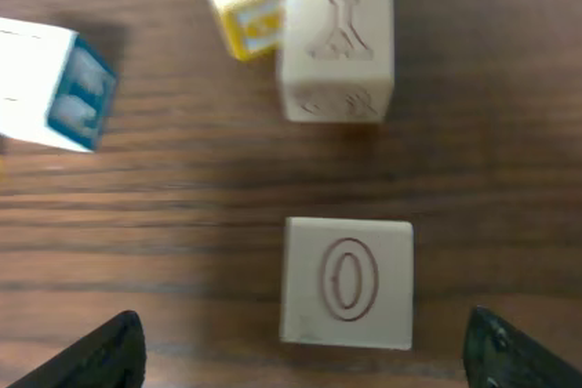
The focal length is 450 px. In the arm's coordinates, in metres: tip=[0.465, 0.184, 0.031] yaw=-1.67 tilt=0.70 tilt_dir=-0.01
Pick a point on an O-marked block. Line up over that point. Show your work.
O-marked block: at (345, 282)
Spot straight below the gripper: (299, 346)
Gap right in the picture ≈ 0.011 m
Gap up in the picture ≈ 0.014 m
Picture right, in the arm's axes = (cos(yaw), sin(yaw)) = (cos(-1.67), sin(-1.67)) = (-0.099, -0.995)
Picture up, in the arm's axes = (-sin(yaw), cos(yaw)) = (0.995, -0.099)
Move = gap right · picture right + gap up · picture up = 0.011 · (-0.099, -0.995) + 0.014 · (0.995, -0.099) = (0.013, -0.012) m
New position = tip + move = (0.465, 0.184) + (0.013, -0.012) = (0.478, 0.172) m
Length of the move = √(0.013² + (-0.012)²) = 0.018 m
Lined up before the move (within 0.02 m)? 0.018 < 0.02, so yes
